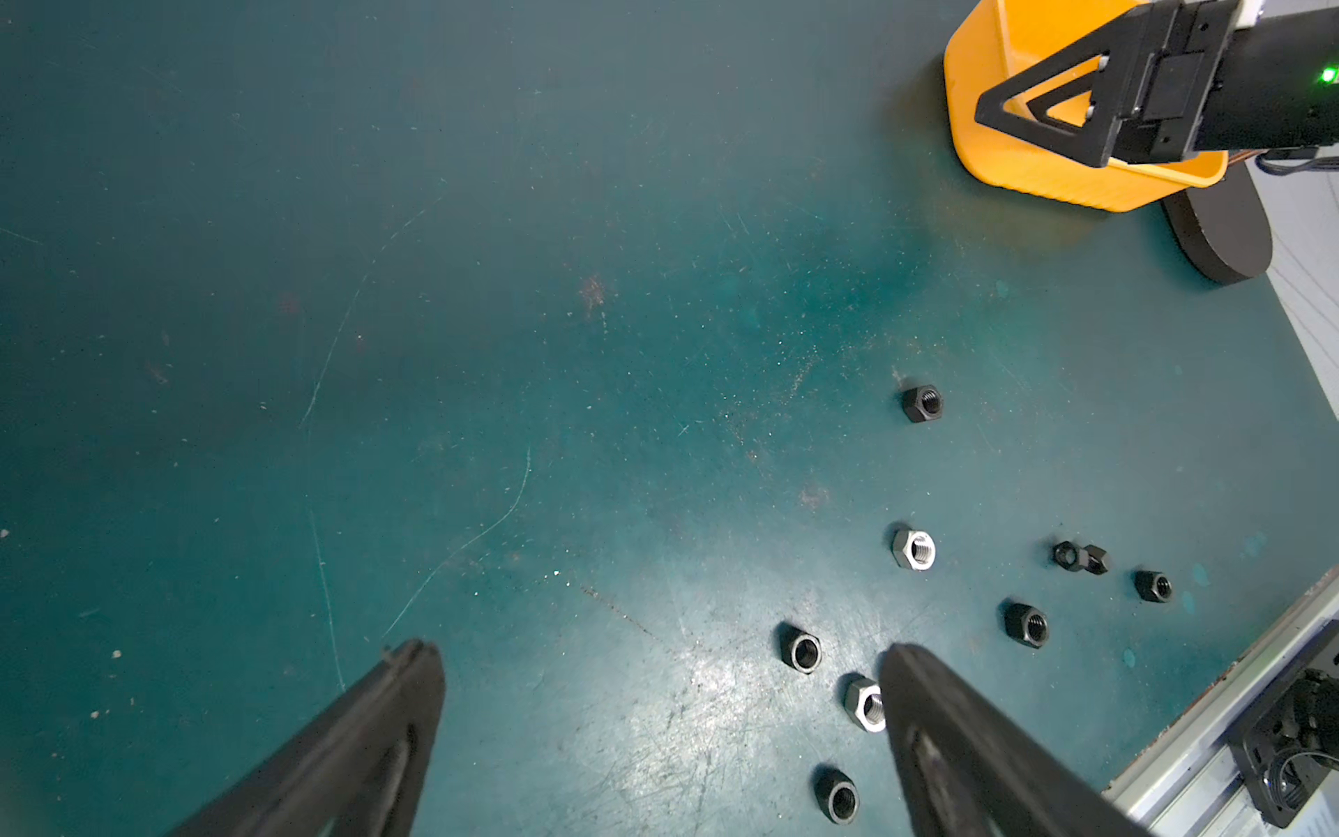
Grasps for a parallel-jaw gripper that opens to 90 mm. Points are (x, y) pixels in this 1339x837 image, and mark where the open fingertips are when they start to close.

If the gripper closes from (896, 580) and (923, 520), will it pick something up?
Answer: Yes

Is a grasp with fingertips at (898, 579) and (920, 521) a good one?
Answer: Yes

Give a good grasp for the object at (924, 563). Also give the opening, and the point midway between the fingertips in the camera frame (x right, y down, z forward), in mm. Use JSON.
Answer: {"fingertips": [[910, 514], [910, 586]], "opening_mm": 44, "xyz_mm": [169, 92, 318]}

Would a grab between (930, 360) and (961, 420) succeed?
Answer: No

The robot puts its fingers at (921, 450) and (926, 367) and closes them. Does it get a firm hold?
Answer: Yes

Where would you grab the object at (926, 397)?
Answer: [[909, 374], [928, 437]]

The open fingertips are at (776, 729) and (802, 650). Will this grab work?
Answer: No

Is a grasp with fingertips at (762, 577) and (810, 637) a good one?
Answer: No

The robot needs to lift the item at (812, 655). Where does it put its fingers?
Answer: [[785, 688], [810, 612]]

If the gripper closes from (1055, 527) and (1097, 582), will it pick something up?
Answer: Yes

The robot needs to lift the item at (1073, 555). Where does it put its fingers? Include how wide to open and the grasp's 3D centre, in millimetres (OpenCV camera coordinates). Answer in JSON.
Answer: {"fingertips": [[1074, 529], [1079, 587]], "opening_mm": 40, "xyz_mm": [314, 109, 354]}

